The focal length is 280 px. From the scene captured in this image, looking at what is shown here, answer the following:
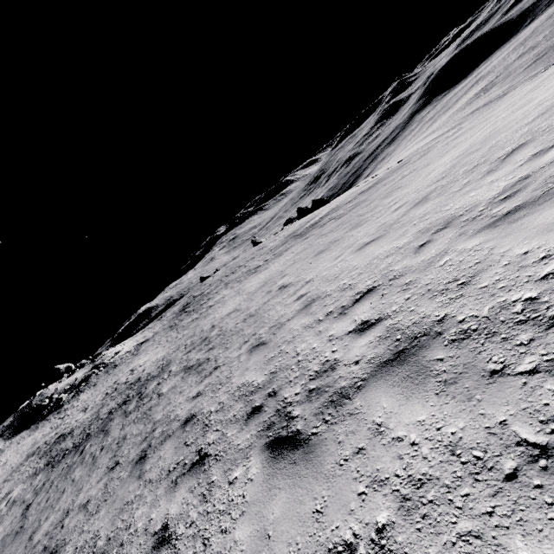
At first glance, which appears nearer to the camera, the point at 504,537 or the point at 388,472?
the point at 504,537

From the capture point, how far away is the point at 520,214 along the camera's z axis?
11.4ft

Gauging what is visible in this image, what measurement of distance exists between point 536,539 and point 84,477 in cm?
1349

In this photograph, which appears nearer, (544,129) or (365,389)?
(365,389)

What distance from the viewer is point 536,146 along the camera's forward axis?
15.9ft

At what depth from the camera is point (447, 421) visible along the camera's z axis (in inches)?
80.4

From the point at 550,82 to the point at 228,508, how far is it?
1254 centimetres

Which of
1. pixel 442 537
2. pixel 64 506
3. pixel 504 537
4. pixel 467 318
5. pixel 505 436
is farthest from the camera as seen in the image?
pixel 64 506

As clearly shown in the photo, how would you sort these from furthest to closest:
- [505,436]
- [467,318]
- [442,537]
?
1. [467,318]
2. [505,436]
3. [442,537]

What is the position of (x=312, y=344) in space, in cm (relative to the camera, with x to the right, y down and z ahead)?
(65, 122, 498)

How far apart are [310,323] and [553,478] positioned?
459 cm

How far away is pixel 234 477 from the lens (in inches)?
144

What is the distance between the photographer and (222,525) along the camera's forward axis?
3059 millimetres

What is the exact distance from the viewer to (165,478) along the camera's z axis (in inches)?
205

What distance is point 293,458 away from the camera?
9.96ft

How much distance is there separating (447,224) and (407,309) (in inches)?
90.2

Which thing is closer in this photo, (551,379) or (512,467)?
(512,467)

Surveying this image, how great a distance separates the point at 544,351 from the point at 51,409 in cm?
5449

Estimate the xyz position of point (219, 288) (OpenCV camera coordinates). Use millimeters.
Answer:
(-6497, 1319, 31266)

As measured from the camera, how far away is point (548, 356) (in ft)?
6.06

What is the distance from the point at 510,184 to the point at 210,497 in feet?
21.2

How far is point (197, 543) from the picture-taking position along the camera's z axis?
3.16m

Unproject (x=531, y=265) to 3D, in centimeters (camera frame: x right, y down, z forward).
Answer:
(235, -11, 257)
